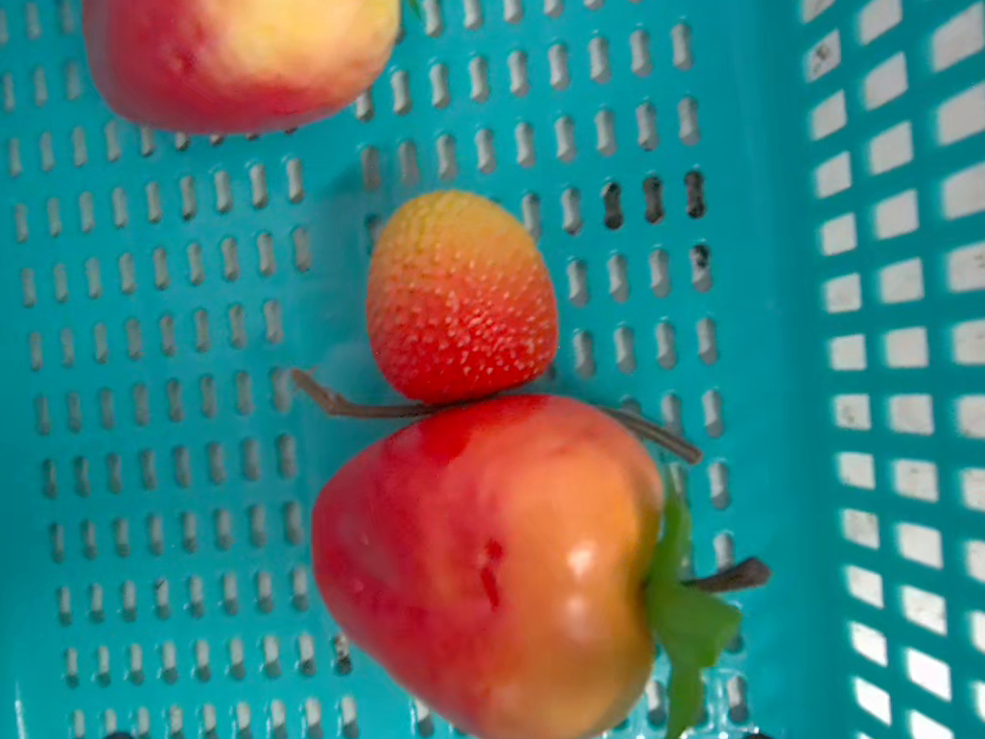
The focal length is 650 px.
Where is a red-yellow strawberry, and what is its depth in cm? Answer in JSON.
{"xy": [462, 296], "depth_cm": 11.6}
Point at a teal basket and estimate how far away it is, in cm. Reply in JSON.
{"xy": [923, 123], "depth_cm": 10.1}
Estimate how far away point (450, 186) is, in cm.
14.8
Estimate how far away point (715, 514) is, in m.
0.144
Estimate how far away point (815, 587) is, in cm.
13.8
